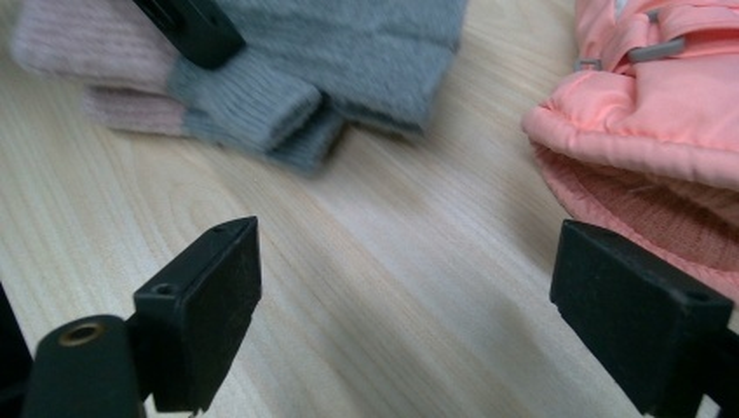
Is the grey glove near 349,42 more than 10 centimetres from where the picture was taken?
Yes
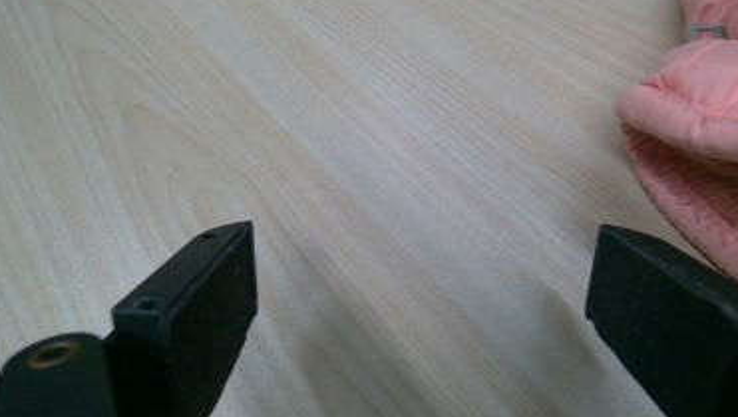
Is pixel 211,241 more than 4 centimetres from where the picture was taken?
Yes
